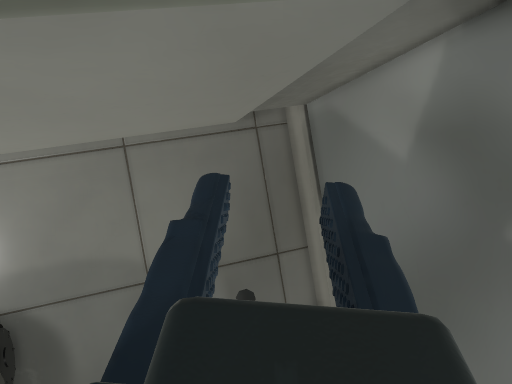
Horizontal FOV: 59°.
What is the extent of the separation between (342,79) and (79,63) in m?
0.489

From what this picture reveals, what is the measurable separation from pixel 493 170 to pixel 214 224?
1.572 feet

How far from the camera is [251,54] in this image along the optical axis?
430 millimetres

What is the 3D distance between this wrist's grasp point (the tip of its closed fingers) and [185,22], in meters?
0.200

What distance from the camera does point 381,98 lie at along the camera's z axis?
706 mm

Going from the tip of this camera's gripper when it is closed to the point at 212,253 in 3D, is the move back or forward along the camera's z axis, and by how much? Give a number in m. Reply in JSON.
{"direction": "back", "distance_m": 0.050}

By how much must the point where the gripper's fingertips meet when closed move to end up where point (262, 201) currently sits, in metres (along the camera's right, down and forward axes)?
(0.008, 0.020, 0.894)

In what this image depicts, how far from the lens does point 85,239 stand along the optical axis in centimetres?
95.9

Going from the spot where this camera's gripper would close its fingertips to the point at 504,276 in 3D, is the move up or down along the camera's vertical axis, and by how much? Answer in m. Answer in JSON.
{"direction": "down", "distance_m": 0.097}

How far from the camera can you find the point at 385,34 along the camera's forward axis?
20.11 inches

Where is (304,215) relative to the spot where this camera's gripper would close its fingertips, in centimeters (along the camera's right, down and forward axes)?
(10.9, 5.4, 90.9)

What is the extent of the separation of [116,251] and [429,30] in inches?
29.38

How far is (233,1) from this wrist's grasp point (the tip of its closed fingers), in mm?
96

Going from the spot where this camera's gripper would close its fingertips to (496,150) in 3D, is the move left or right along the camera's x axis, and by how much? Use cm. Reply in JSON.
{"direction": "right", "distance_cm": 26.3}

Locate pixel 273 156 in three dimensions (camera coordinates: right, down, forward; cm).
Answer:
(4.2, -8.4, 107.1)

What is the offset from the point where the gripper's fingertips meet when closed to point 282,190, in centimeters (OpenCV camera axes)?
(5.6, -0.6, 90.8)

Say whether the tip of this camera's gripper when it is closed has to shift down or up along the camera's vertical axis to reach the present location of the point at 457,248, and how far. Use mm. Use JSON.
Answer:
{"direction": "down", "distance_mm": 73}

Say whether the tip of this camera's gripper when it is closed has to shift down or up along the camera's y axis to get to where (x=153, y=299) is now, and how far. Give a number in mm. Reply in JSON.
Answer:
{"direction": "down", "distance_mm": 21}

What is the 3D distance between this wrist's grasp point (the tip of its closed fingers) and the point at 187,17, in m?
0.192

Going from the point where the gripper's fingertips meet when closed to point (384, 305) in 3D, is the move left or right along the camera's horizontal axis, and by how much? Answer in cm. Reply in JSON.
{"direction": "right", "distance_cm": 2.1}
